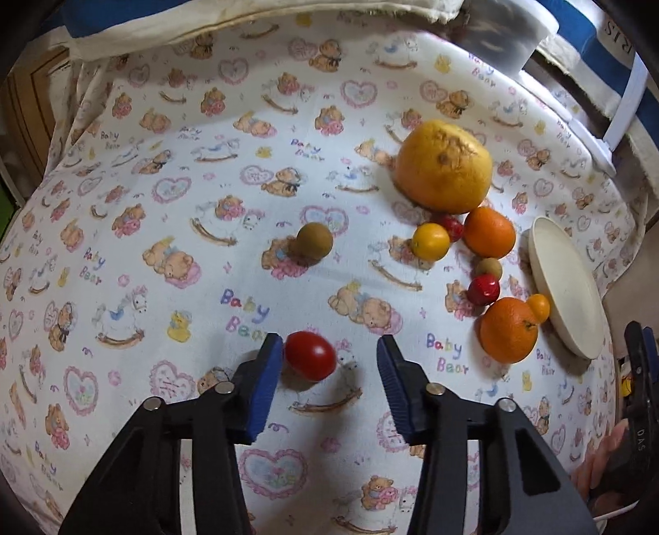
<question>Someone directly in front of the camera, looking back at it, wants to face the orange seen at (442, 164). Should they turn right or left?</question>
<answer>left</answer>
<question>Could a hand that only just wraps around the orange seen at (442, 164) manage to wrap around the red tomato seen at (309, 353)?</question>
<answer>yes</answer>
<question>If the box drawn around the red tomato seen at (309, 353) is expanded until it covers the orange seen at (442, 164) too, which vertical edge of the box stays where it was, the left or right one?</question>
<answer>left</answer>
